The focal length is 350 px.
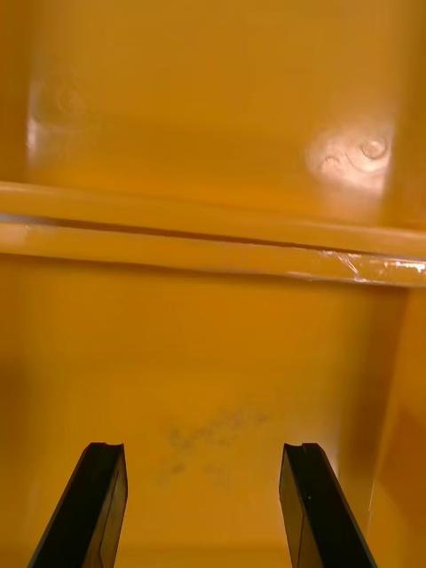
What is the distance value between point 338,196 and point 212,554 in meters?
0.299

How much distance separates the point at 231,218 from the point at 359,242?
0.071 meters

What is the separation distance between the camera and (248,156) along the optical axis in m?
0.240

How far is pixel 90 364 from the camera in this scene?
25.0 centimetres

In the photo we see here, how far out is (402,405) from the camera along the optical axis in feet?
0.886

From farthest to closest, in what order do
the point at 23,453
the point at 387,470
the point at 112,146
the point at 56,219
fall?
the point at 387,470 → the point at 23,453 → the point at 112,146 → the point at 56,219

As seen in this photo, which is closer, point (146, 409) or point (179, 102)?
point (179, 102)

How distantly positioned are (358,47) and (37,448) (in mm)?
364

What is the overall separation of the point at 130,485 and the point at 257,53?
0.323 meters

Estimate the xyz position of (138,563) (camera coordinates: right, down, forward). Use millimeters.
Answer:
(-53, 224, 277)

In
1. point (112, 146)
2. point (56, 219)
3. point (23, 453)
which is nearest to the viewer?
point (56, 219)

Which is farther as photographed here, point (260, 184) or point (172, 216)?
point (260, 184)

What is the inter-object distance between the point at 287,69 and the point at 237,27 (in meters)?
0.042

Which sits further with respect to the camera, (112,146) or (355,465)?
(355,465)

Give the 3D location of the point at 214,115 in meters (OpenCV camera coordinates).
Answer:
(0.006, -0.112, 0.233)

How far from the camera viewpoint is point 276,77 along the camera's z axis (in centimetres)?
23.4

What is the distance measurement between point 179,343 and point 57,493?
5.87 inches

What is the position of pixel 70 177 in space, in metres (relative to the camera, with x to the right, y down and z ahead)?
(-0.089, -0.070, 0.229)

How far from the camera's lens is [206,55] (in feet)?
0.744

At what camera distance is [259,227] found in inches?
7.17

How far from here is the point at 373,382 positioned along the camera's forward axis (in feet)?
0.908

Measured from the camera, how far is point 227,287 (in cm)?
25.2

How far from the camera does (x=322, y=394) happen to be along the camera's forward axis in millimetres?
273
